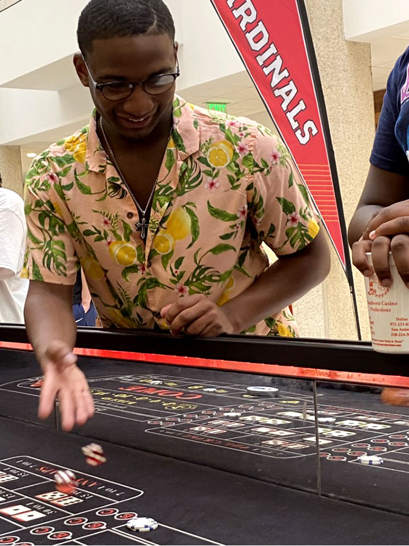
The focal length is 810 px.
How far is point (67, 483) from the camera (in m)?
1.32
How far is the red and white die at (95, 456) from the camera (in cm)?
148.2
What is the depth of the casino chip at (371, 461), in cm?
112.9
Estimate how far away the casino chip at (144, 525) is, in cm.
109.0
